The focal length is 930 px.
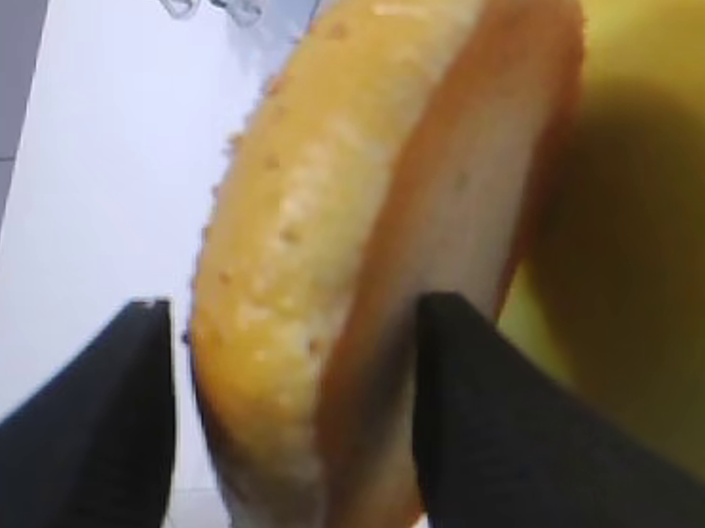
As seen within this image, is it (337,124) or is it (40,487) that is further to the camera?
(337,124)

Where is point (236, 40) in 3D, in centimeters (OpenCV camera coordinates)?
(-4.6, -9.0, 36.6)

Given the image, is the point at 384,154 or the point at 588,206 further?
the point at 588,206

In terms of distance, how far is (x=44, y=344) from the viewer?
0.57m

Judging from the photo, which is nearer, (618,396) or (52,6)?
(618,396)

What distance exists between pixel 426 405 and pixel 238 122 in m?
0.27

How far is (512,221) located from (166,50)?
30.8cm

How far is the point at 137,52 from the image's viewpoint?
0.45m

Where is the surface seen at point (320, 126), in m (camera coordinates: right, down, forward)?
(-0.003, -0.015, 0.101)

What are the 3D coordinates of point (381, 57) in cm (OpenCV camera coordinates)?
(0.3, -2.3, 10.3)

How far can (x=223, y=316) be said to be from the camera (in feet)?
0.33

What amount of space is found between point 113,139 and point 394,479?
1.239 feet

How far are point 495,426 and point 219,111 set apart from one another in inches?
12.21

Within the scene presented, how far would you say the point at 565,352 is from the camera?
17.0 cm

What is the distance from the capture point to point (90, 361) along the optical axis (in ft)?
0.32

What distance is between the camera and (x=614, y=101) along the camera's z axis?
0.16 m

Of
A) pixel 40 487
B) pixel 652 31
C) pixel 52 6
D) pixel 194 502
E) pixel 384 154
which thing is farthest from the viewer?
pixel 52 6

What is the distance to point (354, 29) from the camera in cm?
10.7

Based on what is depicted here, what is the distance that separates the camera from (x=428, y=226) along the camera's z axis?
0.374 ft

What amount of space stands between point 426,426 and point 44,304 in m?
0.49

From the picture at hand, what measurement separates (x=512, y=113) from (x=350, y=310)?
0.141 feet

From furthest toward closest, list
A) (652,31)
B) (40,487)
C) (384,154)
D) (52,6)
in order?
(52,6), (652,31), (384,154), (40,487)

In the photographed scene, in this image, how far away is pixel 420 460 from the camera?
0.12 meters
